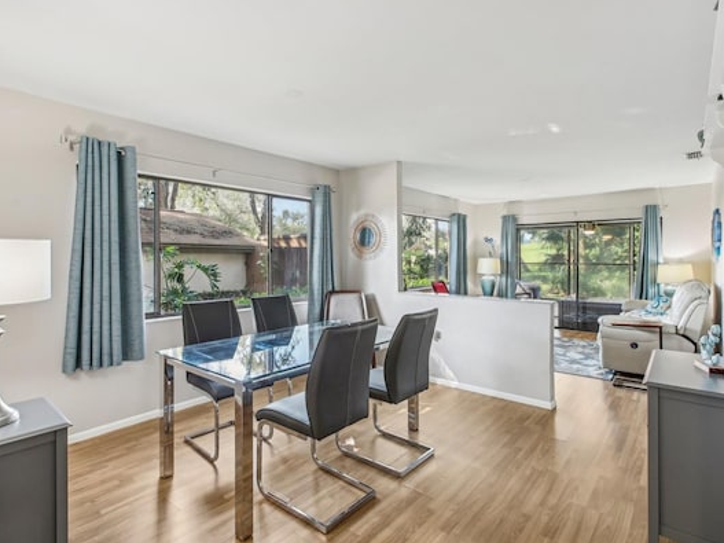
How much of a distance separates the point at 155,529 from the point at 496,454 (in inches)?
82.2

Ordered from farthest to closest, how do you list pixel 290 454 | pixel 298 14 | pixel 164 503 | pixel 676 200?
pixel 676 200 → pixel 290 454 → pixel 164 503 → pixel 298 14

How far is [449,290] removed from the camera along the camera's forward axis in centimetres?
757

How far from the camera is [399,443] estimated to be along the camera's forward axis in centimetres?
300

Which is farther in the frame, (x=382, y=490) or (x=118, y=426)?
(x=118, y=426)

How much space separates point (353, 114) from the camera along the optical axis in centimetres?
323

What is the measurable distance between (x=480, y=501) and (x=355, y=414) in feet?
2.78

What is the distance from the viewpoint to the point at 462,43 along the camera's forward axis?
214 cm

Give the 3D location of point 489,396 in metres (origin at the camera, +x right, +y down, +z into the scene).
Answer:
(1.23, 1.20, 4.00)

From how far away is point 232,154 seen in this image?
4097 mm

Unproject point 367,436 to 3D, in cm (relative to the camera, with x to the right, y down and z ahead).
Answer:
(4, 124, 313)

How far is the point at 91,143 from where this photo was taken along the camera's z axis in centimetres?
300

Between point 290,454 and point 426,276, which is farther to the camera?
point 426,276

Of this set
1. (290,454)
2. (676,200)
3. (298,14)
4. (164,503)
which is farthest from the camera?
(676,200)

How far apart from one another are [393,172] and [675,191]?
5016 mm

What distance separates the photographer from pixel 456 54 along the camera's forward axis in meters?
2.26

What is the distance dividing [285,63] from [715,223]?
5.10m

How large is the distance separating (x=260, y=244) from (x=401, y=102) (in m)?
2.29

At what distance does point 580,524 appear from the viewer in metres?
2.10

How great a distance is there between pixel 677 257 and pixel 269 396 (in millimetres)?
6711

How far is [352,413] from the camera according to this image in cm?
224

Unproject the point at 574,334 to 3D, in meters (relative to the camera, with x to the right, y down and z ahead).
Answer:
(3.68, 1.09, 7.18)

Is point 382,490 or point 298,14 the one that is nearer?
point 298,14
